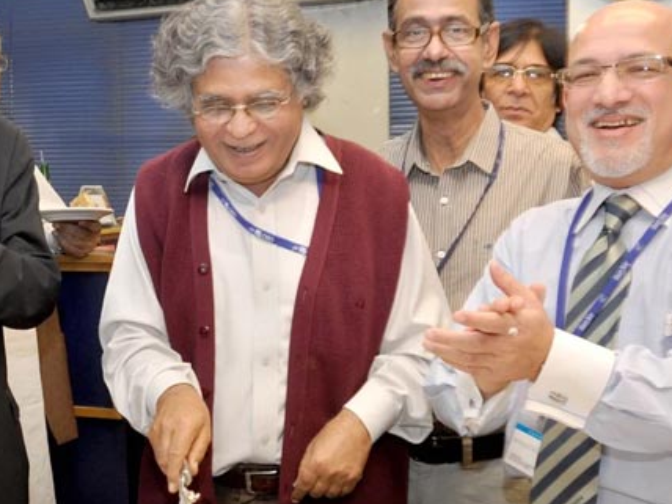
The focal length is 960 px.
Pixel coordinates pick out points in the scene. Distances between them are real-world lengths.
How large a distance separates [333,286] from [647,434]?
0.62 m

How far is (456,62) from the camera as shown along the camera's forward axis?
7.18 ft

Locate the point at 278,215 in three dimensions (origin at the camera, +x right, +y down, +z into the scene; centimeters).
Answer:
(-11, -7, 185)

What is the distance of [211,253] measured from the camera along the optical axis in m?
1.82

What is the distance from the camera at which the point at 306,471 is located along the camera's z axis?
65.9 inches

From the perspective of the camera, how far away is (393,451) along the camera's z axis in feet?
6.20

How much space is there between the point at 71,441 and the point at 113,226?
1.04 m

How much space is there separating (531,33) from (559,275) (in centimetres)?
179

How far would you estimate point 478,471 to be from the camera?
209 cm

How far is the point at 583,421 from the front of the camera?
1436 millimetres

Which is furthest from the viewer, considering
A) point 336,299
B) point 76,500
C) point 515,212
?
point 76,500

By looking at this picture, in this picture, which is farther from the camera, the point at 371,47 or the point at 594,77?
the point at 371,47

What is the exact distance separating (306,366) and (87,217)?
60.2 inches

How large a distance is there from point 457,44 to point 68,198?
450cm

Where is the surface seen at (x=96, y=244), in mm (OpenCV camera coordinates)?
(-831, -27, 3289)

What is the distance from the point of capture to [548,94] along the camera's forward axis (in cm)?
312

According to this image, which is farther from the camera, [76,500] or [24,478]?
[76,500]

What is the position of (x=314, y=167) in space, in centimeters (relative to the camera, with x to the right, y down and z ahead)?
(-4, -17, 189)

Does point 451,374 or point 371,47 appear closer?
point 451,374

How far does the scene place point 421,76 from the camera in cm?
221

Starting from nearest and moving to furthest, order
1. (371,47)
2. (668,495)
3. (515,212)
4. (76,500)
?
(668,495) → (515,212) → (76,500) → (371,47)

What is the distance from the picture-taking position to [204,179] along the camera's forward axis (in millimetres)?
1873

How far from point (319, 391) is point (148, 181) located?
544 mm
